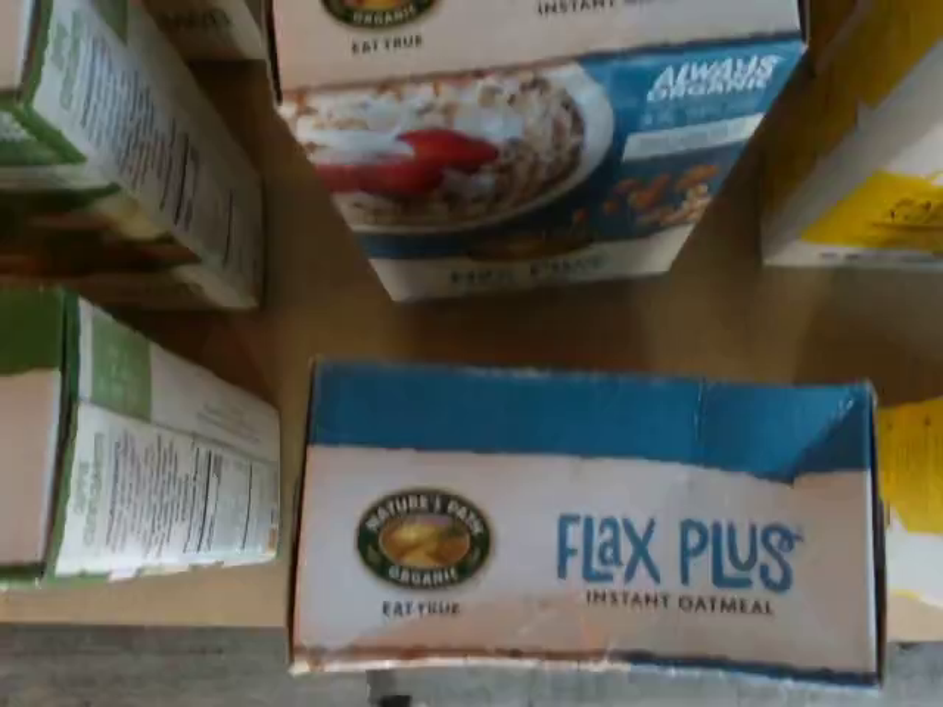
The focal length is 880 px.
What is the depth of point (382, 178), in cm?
25.7
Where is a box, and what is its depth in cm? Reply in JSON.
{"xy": [591, 522], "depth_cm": 19.7}
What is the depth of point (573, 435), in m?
0.199
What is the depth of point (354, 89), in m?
0.211
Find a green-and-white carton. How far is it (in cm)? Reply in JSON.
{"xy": [139, 463], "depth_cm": 23.3}
